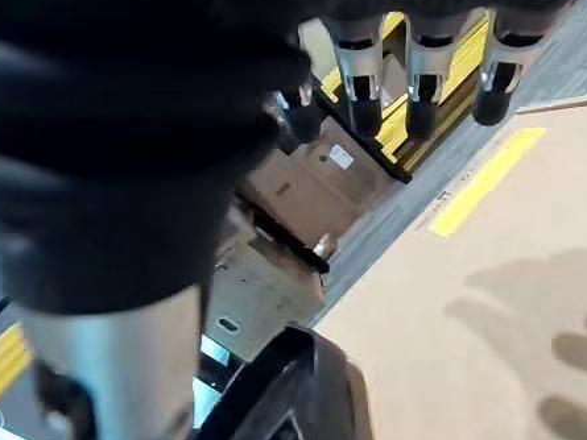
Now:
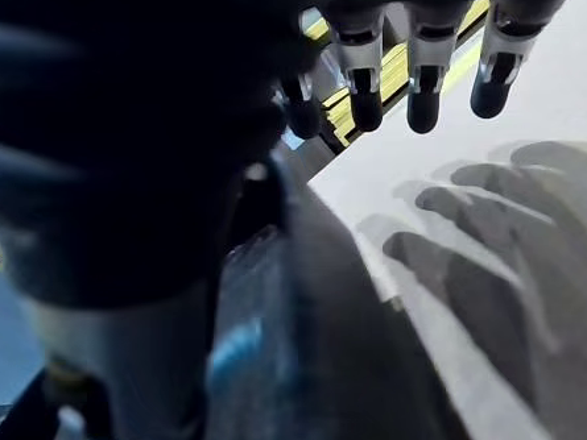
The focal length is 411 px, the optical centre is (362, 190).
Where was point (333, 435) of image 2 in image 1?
out of view
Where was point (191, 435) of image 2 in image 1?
on the gripper
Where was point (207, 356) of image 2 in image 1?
on the gripper
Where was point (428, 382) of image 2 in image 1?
out of view
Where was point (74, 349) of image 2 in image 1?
on the gripper
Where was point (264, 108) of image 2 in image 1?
on the gripper
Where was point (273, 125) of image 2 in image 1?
on the gripper
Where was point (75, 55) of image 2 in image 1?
on the gripper
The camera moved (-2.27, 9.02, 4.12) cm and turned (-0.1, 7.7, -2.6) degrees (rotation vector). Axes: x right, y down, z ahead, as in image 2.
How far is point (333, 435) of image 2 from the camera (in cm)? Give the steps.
Match in image 1: out of view, so can't triangulate
Depth by eye ≈ 9.5 cm
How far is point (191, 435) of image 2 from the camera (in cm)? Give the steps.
Match in image 1: it moves with the camera, so can't triangulate
Depth by eye ≈ 7.7 cm
